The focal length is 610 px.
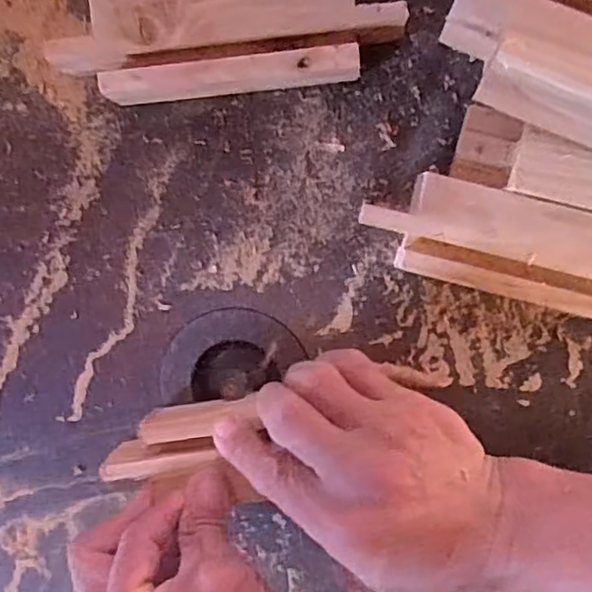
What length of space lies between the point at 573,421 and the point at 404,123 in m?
0.195

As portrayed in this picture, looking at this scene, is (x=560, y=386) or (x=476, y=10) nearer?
(x=476, y=10)

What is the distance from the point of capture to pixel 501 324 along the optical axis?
344 mm

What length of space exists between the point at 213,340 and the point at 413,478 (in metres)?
0.143

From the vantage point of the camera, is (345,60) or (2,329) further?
(2,329)

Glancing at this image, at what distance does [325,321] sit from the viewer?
0.349 metres

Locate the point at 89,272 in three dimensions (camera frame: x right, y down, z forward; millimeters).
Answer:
(-121, -14, 354)

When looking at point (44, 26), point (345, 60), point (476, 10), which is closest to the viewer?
point (476, 10)

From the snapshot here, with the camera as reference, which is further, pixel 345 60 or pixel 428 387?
pixel 428 387

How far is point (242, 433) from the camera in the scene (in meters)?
0.309

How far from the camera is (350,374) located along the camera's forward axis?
29.1 cm

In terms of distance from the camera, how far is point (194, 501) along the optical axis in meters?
0.313

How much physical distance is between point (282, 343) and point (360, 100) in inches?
5.63

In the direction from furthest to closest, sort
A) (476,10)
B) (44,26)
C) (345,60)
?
(44,26) → (345,60) → (476,10)

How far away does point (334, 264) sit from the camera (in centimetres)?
34.6

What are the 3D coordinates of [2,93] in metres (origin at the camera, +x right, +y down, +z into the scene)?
(-0.167, -0.115, 0.345)

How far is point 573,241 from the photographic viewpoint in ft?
0.979

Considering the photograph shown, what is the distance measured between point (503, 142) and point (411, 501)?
17.7 cm

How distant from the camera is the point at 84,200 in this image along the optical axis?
0.350 metres

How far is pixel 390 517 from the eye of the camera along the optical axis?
10.48 inches

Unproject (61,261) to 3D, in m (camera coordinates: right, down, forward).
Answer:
(-0.137, -0.020, 0.356)

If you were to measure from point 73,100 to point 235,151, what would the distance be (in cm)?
9.6

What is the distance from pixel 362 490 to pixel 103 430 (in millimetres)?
177
